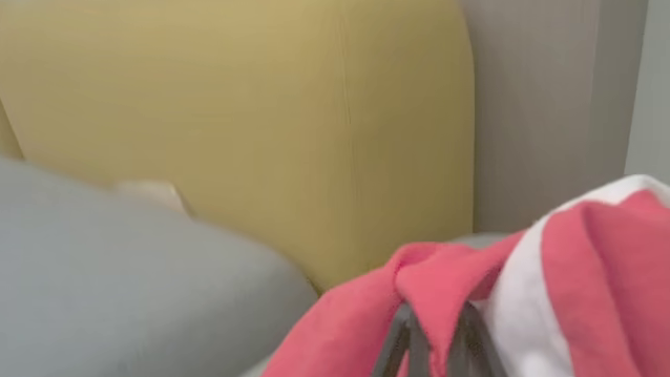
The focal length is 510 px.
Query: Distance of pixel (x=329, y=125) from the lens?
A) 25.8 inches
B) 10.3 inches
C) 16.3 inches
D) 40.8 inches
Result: A) 25.8 inches
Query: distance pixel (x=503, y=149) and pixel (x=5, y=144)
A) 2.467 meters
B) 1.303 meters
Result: B) 1.303 meters
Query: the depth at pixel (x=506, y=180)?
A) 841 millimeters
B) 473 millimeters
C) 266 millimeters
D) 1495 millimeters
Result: A) 841 millimeters
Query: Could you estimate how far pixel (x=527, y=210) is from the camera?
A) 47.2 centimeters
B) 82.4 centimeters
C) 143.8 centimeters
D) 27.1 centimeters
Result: B) 82.4 centimeters
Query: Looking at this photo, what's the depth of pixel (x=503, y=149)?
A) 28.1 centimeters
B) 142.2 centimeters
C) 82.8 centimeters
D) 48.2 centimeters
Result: C) 82.8 centimeters
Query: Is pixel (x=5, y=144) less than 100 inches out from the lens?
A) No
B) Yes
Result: B) Yes
